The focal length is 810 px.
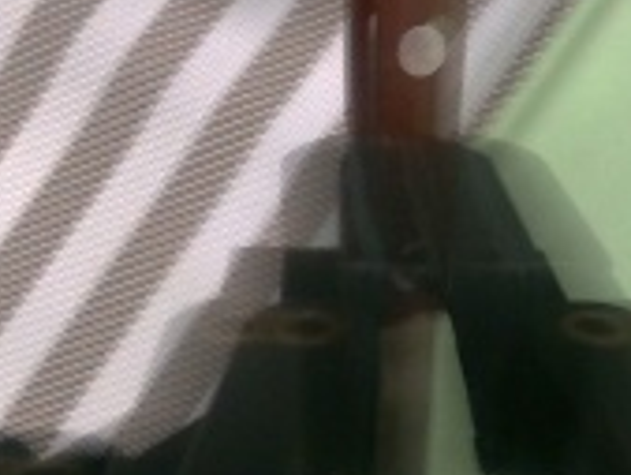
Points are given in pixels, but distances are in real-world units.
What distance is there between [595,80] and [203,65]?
0.268 ft

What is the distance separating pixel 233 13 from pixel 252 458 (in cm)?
13.3

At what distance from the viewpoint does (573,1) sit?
0.16 metres

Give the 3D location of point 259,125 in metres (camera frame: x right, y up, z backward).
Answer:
(-0.012, 0.024, -0.175)

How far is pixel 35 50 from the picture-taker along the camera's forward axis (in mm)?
180

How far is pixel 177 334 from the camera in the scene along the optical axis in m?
0.17

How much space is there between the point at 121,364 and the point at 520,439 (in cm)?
10.9

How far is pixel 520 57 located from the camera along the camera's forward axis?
0.17 metres

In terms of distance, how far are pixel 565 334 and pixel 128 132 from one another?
0.12 metres

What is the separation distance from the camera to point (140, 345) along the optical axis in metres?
0.17

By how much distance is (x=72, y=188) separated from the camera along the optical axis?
0.582 feet

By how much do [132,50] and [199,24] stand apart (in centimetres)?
1.5

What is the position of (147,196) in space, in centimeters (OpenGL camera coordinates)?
(-3.6, 0.9, -17.6)

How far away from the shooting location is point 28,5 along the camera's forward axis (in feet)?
0.59

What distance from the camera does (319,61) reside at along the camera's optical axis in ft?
0.57

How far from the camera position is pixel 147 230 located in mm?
175

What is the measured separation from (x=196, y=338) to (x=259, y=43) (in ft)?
0.21

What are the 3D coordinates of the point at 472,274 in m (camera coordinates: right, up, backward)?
(0.016, -0.004, -0.082)
